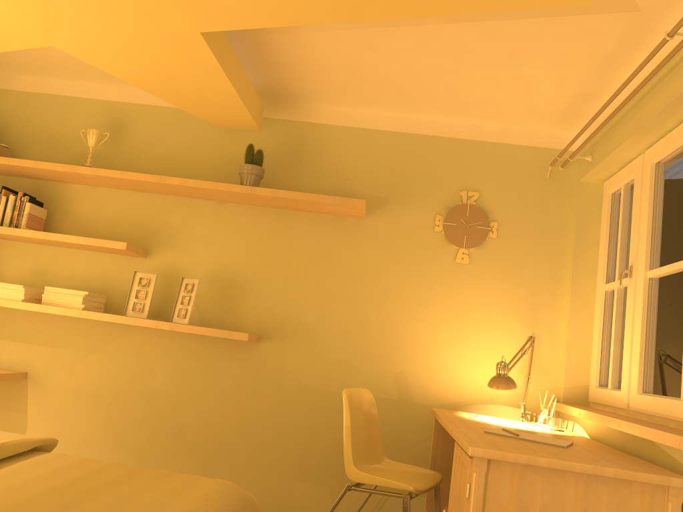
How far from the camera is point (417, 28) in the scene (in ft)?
8.60

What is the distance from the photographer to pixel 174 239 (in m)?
3.56

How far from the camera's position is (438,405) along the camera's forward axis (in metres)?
3.31

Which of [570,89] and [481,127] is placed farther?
[481,127]

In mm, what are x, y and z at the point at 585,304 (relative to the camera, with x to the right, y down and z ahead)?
(1360, 270, 3299)

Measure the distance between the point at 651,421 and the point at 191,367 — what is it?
7.79 ft

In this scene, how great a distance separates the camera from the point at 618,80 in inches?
111

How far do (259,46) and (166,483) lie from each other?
6.82 feet

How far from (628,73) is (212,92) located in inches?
79.1

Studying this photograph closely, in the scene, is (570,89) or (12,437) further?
(12,437)

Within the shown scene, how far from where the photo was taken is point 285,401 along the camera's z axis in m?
3.37

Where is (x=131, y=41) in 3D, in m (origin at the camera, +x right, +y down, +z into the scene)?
(-0.92, -0.94, 2.59)

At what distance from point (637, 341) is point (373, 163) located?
1732 millimetres

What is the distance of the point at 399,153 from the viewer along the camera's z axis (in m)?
3.56

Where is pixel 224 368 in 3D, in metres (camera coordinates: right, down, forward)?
(-0.68, 0.65, 3.42)

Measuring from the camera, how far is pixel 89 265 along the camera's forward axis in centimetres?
357

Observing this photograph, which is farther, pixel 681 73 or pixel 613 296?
pixel 613 296

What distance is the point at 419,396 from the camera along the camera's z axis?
3.32 metres

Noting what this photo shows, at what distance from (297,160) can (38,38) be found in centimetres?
149

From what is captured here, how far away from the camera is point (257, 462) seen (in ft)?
10.9

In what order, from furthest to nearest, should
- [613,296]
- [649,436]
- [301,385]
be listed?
[301,385]
[613,296]
[649,436]

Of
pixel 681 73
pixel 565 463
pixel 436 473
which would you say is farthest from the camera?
pixel 436 473

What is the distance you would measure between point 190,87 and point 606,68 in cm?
201
